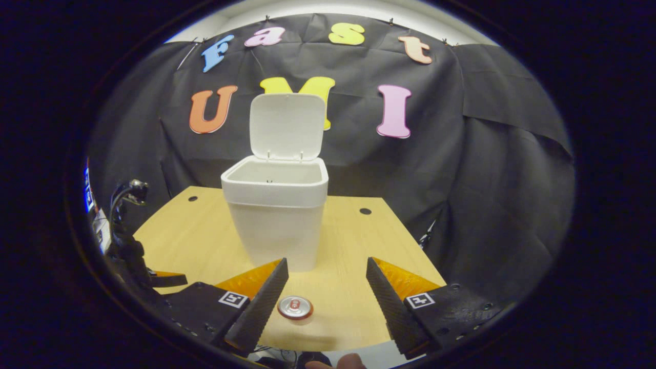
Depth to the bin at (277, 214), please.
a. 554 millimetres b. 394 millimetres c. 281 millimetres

c

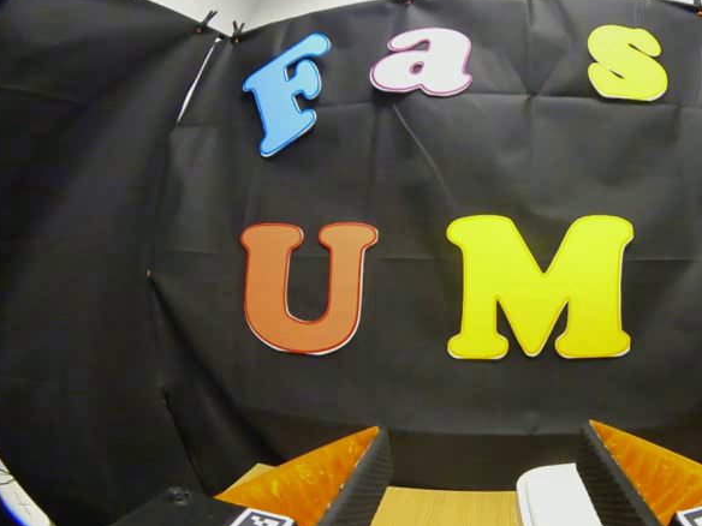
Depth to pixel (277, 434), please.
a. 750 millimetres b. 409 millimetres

a

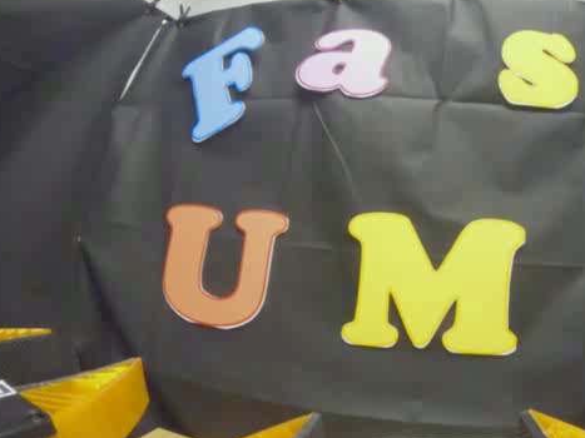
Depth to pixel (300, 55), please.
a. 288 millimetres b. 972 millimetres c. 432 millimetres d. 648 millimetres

b

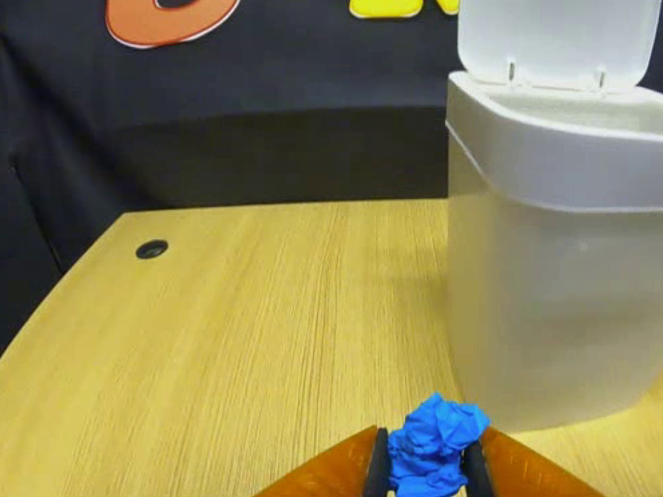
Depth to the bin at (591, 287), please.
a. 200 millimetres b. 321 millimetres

a

